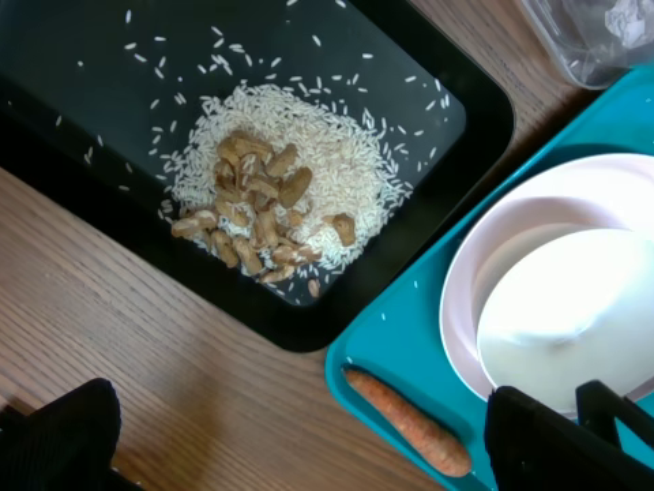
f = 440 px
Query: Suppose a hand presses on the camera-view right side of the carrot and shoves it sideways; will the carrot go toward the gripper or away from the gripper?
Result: toward the gripper
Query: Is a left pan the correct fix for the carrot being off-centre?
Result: no
